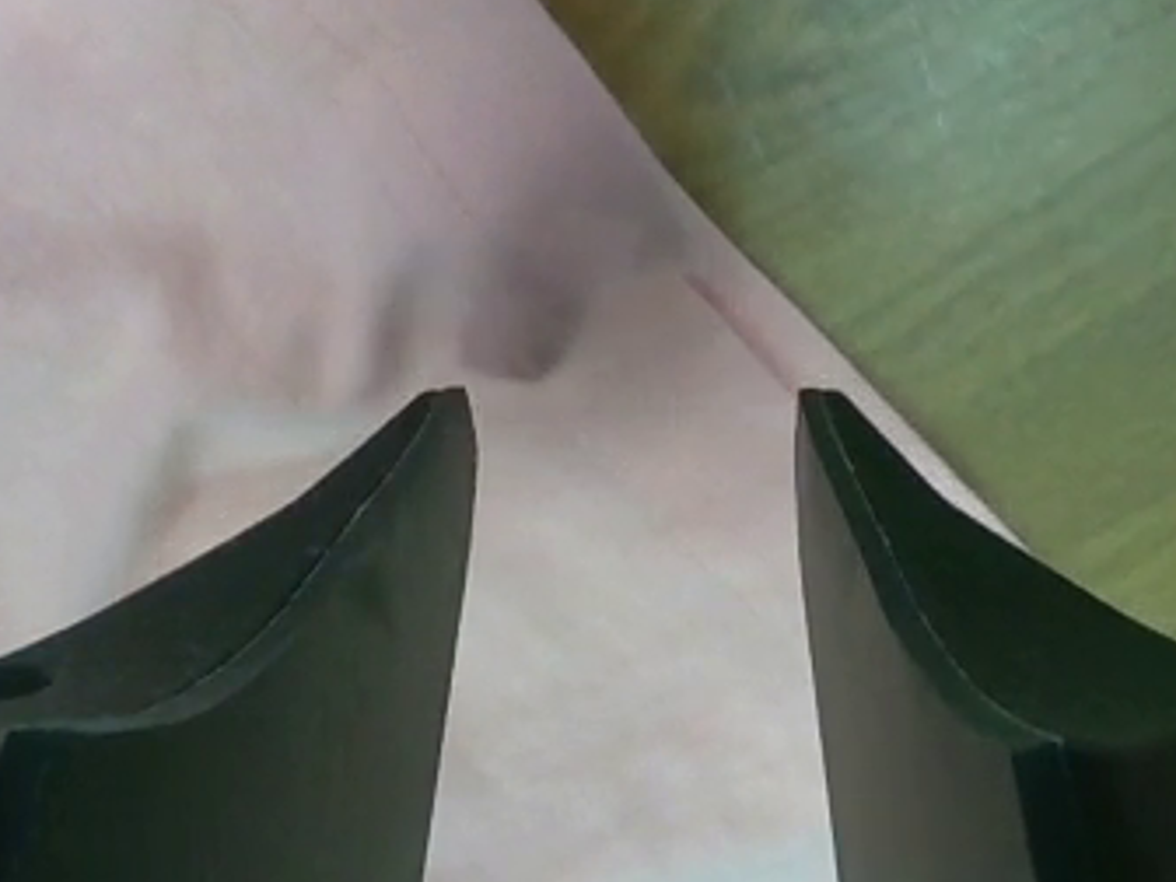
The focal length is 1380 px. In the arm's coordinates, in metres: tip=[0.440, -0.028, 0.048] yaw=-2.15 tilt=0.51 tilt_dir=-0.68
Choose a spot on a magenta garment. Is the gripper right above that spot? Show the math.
Magenta garment: pixel (64, 124)
Going straight down, the gripper lands at: (624, 320)
Gap right in the picture ≈ -0.064 m
Gap up in the picture ≈ 0.029 m
Picture right, in the arm's axes = (cos(yaw), sin(yaw)) = (cos(-2.15), sin(-2.15)) = (-0.547, -0.837)
Picture up, in the arm's axes = (-sin(yaw), cos(yaw)) = (0.837, -0.547)
Move = gap right × picture right + gap up × picture up = -0.064 × (-0.547, -0.837) + 0.029 × (0.837, -0.547) = (0.059, 0.038) m
New position = tip + move = (0.440, -0.028) + (0.059, 0.038) = (0.499, 0.010) m
Distance to move = √(0.059² + 0.038²) = 0.070 m
Lined up (within 0.02 m)? 0.070 ≥ 0.02, so no
